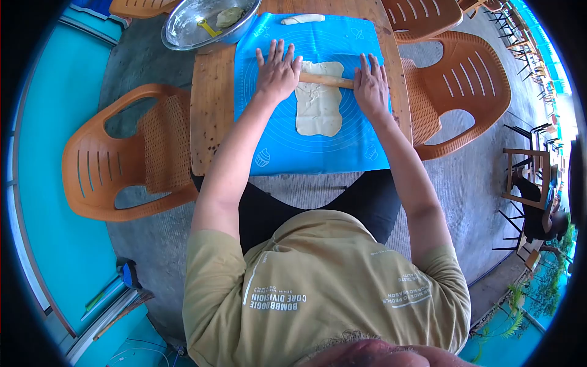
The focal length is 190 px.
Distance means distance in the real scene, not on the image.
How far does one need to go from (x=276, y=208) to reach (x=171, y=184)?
0.552 meters

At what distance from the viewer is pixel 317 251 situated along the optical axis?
31.7 cm

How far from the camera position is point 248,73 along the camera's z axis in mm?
400

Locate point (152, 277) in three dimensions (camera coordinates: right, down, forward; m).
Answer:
(-1.451, 0.951, 1.272)

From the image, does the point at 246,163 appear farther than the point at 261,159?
No

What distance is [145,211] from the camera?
1.927ft

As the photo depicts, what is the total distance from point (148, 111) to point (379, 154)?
101.7 centimetres

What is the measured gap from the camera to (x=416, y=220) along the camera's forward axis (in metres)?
0.322

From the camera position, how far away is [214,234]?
266 millimetres

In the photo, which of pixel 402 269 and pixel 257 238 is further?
pixel 257 238

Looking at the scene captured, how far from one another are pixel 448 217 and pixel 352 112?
1.376m

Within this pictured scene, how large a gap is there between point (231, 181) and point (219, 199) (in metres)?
0.040

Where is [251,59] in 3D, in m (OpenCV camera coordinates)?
(-0.115, -0.308, 0.388)

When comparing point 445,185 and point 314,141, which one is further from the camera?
point 445,185

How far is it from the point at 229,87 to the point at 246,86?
0.044 meters

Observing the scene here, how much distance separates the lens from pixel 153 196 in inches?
40.31

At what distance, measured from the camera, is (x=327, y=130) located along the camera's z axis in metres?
0.425

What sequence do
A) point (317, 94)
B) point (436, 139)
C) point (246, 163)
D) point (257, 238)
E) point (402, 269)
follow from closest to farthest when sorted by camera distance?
point (402, 269) < point (246, 163) < point (317, 94) < point (257, 238) < point (436, 139)

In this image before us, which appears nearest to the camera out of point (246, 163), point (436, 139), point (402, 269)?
point (402, 269)

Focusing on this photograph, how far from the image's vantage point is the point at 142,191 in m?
1.024

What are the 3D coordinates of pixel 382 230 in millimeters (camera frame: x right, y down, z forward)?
(237, 133, 476)

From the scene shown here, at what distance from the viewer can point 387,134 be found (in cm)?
35.7

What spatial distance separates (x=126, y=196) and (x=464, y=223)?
2.799 metres
